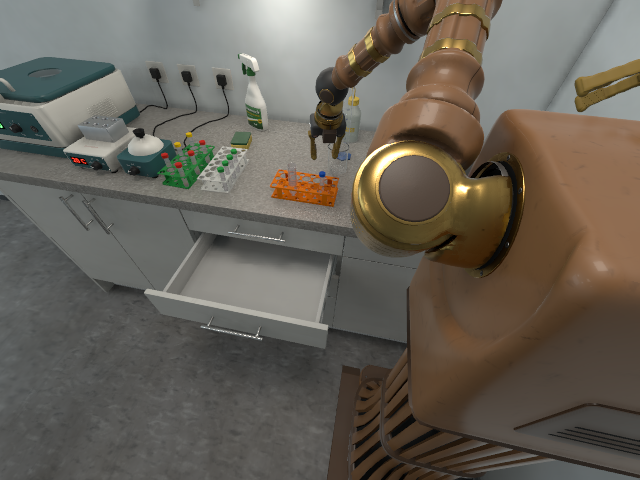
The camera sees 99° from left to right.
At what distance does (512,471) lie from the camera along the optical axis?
89.6 cm

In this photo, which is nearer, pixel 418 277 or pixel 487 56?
pixel 418 277

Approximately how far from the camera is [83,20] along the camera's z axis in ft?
3.696

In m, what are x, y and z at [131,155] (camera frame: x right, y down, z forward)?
(-0.624, -0.280, 0.913)

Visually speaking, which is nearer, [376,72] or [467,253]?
[467,253]

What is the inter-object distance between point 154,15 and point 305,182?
3.022 ft

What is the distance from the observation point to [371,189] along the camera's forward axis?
244 millimetres

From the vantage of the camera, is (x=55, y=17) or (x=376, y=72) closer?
(x=376, y=72)

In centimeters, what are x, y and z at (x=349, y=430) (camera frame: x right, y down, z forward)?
(12.0, 77.8, 112.7)

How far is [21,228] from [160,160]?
6.401 ft

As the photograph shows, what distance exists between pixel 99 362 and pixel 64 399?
182 mm

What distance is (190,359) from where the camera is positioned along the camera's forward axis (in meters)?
1.423

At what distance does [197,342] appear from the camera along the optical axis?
58.37 inches

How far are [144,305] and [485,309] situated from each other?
1.837 meters

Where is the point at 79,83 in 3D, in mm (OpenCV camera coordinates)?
(-847, -551, 972)

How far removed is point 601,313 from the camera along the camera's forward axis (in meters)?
0.148

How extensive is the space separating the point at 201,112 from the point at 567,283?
1482 mm

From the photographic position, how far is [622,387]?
0.644 feet

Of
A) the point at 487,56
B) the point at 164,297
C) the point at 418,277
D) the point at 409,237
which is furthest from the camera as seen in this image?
the point at 487,56

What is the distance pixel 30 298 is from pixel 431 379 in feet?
7.435

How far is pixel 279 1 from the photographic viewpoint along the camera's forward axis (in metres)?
0.957

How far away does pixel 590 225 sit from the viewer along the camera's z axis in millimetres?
162

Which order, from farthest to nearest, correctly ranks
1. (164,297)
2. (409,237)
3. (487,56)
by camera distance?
(487,56)
(164,297)
(409,237)
